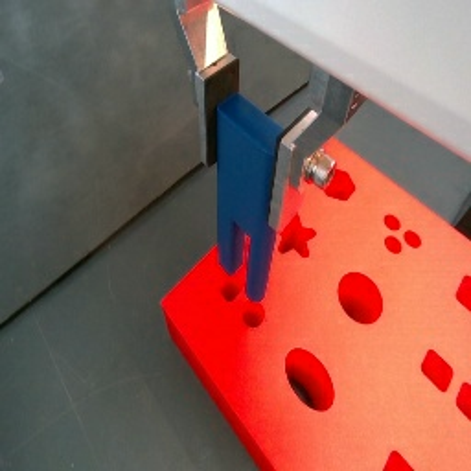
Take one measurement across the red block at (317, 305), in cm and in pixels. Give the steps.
True size ≈ 24.1 cm
Edges: (162, 305), (464, 305)
Size in pixels = 464 − 162 = 302 px
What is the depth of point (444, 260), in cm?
24.9
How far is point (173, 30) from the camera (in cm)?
33.0
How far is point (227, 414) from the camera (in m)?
0.220
